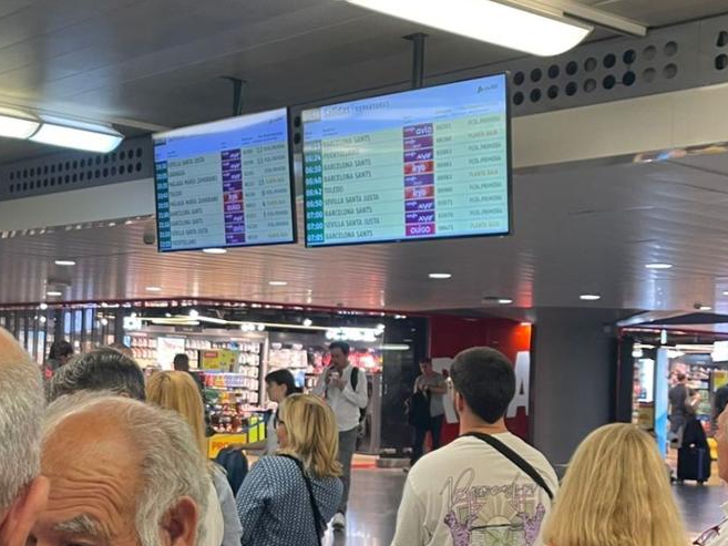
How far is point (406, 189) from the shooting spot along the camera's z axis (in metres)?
5.00

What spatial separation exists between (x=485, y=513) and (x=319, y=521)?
3.57 ft

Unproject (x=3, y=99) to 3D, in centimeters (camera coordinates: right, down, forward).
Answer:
(-182, -88, 618)

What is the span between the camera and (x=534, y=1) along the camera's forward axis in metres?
4.39

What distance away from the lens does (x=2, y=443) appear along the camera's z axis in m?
0.98

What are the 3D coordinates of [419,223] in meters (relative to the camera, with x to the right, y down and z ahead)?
(0.22, -0.20, 5.00)

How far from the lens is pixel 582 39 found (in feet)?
15.2

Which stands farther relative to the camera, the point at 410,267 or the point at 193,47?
the point at 410,267

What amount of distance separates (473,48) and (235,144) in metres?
1.15

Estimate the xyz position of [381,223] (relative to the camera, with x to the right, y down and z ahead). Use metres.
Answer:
(0.07, -0.21, 5.14)

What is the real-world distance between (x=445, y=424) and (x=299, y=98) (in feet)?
48.5

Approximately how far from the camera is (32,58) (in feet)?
18.0

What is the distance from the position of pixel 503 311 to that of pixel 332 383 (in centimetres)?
666

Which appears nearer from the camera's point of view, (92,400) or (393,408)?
(92,400)

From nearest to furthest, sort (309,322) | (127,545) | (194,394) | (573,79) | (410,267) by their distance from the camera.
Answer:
(127,545)
(194,394)
(573,79)
(410,267)
(309,322)

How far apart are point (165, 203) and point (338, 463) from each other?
5.68ft

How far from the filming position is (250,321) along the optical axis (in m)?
20.0

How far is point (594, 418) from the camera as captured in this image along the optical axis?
21.1m

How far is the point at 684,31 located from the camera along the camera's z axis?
4.70 meters

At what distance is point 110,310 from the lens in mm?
19833

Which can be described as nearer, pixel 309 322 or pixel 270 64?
pixel 270 64

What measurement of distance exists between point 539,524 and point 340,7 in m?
2.09

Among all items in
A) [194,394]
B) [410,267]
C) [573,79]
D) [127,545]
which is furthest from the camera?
[410,267]
